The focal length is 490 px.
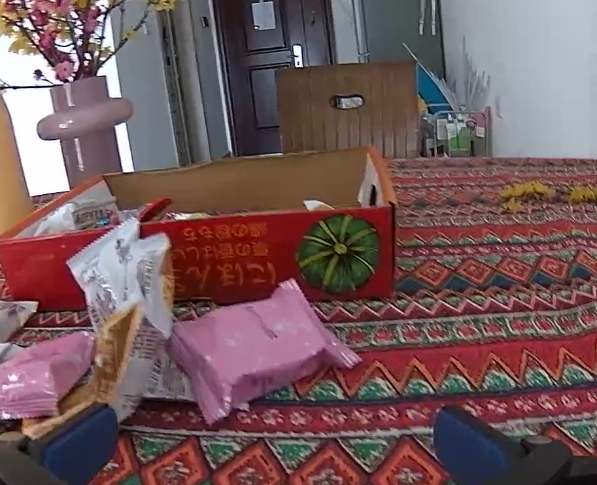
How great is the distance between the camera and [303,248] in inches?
13.12

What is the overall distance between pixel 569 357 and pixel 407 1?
3.124 m

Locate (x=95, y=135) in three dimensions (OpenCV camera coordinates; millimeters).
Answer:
(-288, -159, 645)

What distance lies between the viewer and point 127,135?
2.888 meters

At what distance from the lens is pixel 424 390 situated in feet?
0.798

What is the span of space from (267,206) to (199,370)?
0.332m

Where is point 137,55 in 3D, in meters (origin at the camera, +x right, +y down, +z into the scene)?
(-1.073, -1.295, 3.022)

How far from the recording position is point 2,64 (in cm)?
270.1

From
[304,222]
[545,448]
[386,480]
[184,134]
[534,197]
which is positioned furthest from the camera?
[184,134]

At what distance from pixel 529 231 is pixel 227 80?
4776 mm

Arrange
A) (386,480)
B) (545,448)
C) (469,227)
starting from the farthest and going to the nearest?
(469,227), (386,480), (545,448)

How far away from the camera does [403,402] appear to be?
0.237 meters

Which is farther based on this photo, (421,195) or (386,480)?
(421,195)

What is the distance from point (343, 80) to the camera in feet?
4.255

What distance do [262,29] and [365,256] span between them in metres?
4.865

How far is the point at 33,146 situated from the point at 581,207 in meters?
3.007

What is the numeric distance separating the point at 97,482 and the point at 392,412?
150 millimetres

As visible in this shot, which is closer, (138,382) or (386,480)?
(386,480)

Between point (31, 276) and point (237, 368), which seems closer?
point (237, 368)

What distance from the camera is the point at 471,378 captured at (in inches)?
9.74

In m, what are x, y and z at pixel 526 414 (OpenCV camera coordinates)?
(0.115, 0.083, 0.213)

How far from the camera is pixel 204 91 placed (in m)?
4.193

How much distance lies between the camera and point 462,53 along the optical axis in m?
2.424
